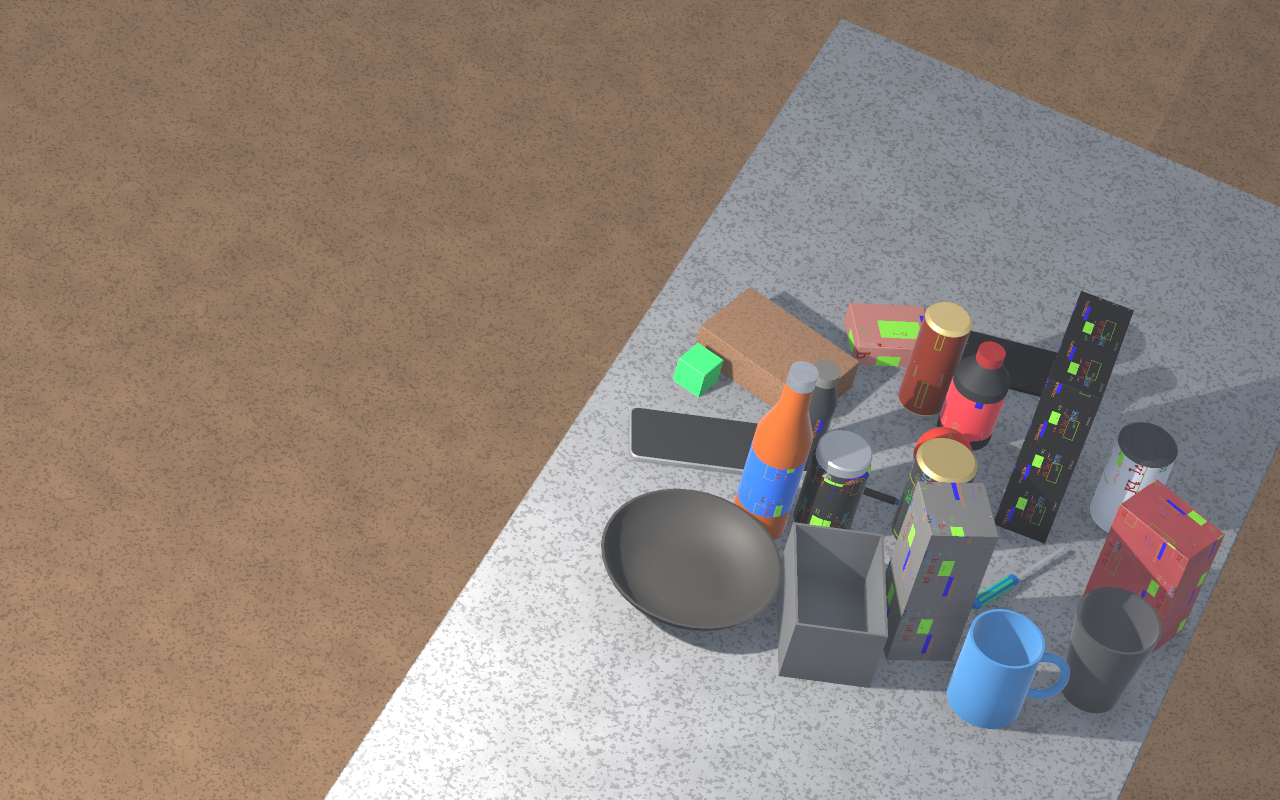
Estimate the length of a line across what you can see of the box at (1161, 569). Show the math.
Real span ≈ 11.0 cm
Opposite edges: (1104, 544), (1201, 587)
Span in the image = sqrt((1201 - 1104)^2 + (587 - 544)^2) = 106 px
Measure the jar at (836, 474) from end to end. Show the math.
Real span ≈ 10.5 cm
Opposite edges: (820, 525), (851, 432)
Span in the image = sqrt((851 - 820)^2 + (525 - 432)^2) = 98 px
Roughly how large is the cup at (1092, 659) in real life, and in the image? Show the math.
Real span ≈ 13.0 cm
Opposite edges: (1067, 698), (1136, 594)
Span in the image = sqrt((1136 - 1067)^2 + (698 - 594)^2) = 125 px
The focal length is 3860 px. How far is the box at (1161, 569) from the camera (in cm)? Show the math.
Distance = focal length * real span / span in the image = 3860 * 11.0 / 106 = 400.6 cm
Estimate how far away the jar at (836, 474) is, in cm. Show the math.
Distance = focal length * real span / span in the image = 3860 * 10.5 / 98 = 413.6 cm
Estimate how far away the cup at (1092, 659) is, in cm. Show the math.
Distance = focal length * real span / span in the image = 3860 * 13.0 / 125 = 401.4 cm
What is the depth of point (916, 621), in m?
3.96
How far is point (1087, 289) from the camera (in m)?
4.45
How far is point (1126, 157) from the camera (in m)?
4.63
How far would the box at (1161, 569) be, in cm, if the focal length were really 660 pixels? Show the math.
Distance = focal length * real span / span in the image = 660 * 11.0 / 106 = 68.5 cm
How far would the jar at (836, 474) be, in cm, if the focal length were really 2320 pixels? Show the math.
Distance = focal length * real span / span in the image = 2320 * 10.5 / 98 = 248.6 cm
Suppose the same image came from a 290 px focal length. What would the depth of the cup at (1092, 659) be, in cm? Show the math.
Distance = focal length * real span / span in the image = 290 * 13.0 / 125 = 30.2 cm
